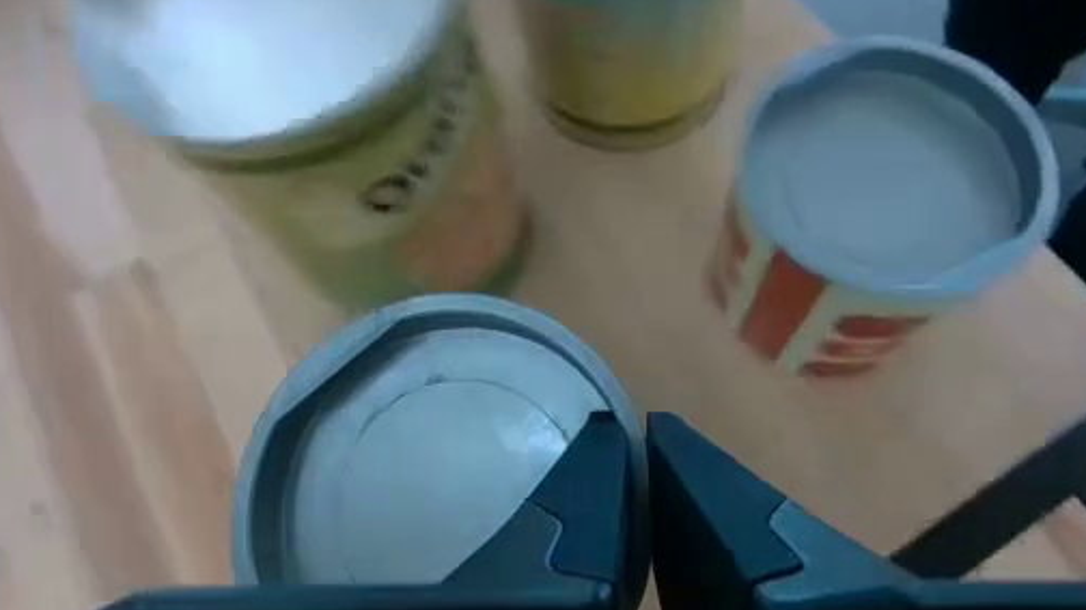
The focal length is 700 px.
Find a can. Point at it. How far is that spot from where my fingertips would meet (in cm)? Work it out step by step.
Where the fingertips would meet: pixel (633, 446), depth ≈ 11.0 cm
Can: pixel (890, 210), depth ≈ 14.5 cm
Ahead = object depth − fingertip depth = 14.5 − 11.0 = 3.5 cm
Right of the fingertips ≈ 5.7 cm
Down from the fingertips ≈ -4.3 cm
Straight-line distance = √(ahead² + right² + down²) = √(3.5² + 5.7² + (-4.3)²) = 8.0 cm
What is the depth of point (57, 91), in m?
0.432
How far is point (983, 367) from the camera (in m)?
0.181
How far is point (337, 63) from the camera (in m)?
0.116
